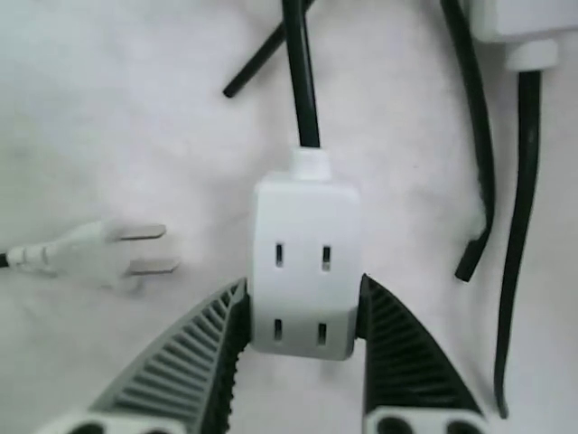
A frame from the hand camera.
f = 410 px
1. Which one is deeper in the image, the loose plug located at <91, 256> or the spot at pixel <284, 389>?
the spot at pixel <284, 389>
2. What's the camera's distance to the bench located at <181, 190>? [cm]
12.8 centimeters
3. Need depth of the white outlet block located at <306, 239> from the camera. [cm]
10.0 centimeters
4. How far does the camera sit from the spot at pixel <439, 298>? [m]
0.140 meters
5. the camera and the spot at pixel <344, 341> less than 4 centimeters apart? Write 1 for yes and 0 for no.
0
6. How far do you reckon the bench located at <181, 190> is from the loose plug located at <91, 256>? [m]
0.033 meters
